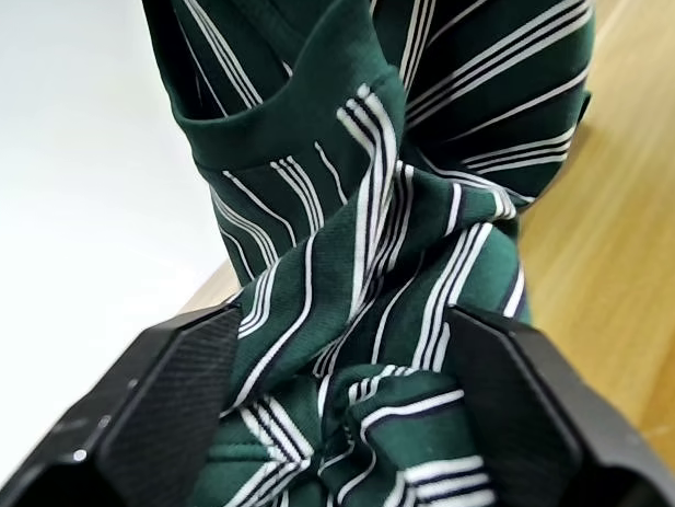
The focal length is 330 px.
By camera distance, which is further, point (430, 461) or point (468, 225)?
point (468, 225)

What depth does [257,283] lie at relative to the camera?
4.69 inches

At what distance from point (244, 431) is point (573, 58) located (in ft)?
0.53

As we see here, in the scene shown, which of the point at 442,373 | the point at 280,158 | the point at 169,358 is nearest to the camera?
the point at 169,358

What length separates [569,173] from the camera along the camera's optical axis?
0.15 meters

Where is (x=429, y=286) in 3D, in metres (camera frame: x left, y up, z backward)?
(-0.032, -0.012, -0.115)

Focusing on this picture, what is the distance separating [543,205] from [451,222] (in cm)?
5.7

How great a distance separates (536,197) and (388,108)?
8.9 centimetres

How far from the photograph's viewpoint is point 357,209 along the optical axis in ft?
0.34

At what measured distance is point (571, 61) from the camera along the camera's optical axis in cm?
11.0

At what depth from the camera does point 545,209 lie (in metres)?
0.14

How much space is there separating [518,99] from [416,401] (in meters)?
0.11

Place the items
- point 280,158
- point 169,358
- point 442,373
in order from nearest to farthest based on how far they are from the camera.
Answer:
point 169,358
point 442,373
point 280,158

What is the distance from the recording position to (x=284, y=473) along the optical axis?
0.321 ft

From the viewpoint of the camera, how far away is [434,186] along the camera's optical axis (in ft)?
0.39

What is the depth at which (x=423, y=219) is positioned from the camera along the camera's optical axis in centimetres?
12.1

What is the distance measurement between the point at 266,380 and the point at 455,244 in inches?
3.13

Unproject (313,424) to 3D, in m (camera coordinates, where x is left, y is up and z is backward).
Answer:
(0.008, -0.055, -0.103)

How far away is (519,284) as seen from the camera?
10.6cm

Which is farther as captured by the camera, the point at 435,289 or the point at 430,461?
the point at 435,289

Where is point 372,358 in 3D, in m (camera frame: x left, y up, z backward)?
(-0.012, -0.037, -0.114)

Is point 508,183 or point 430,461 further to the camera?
point 508,183

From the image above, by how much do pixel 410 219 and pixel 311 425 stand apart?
7.9cm
